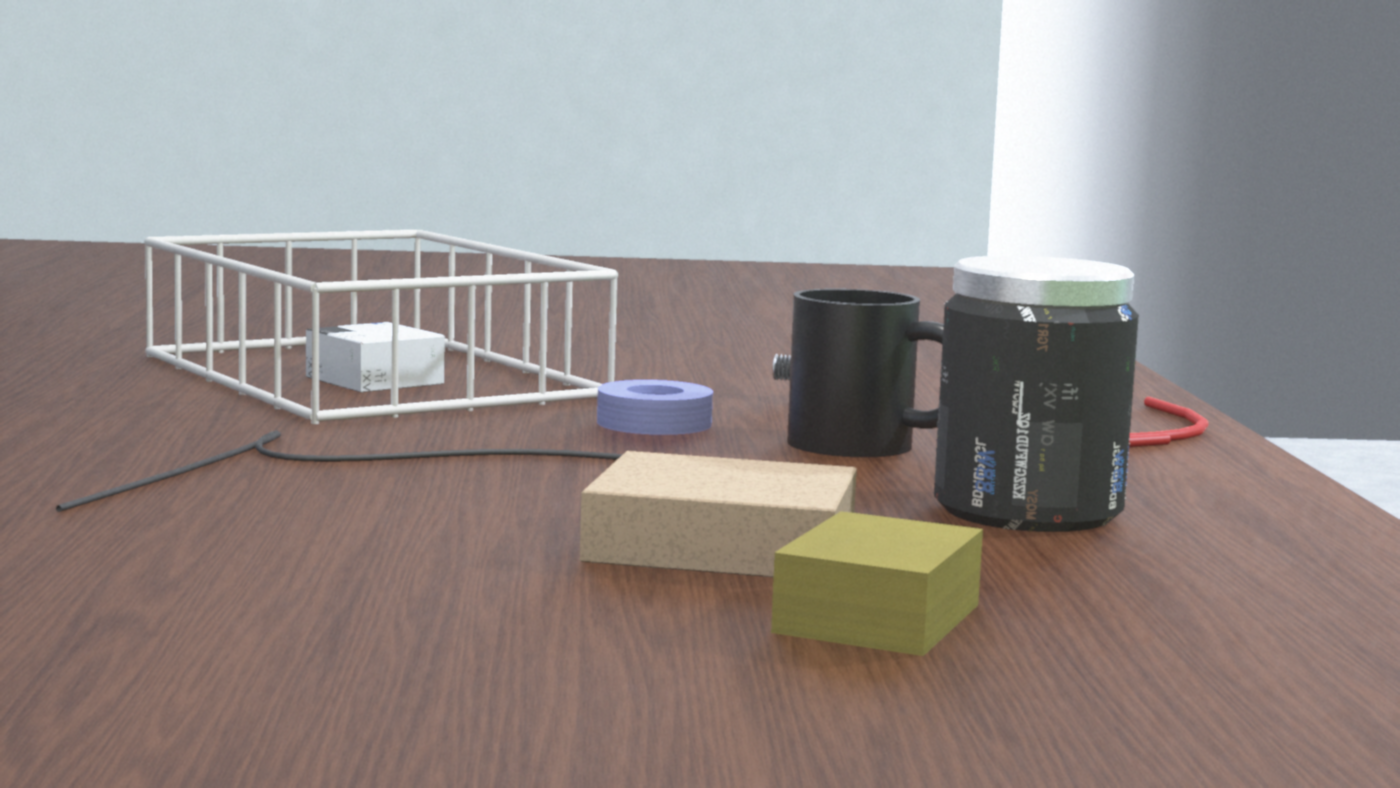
As far as I can tell, the block located at (877, 582) is 0.717 meters from the camera.
As far as I can tell, the mug located at (856, 372) is 1.046 meters from the camera.
As far as I can tell, the box located at (706, 511) is 0.812 meters from the camera.
As far as I can tell, the surface at (785, 386) is 1.263 meters from the camera.
As far as I can tell, the surface at (1089, 274) is 0.892 meters from the camera.
As far as I can tell, the surface at (909, 364) is 1.060 meters from the camera.
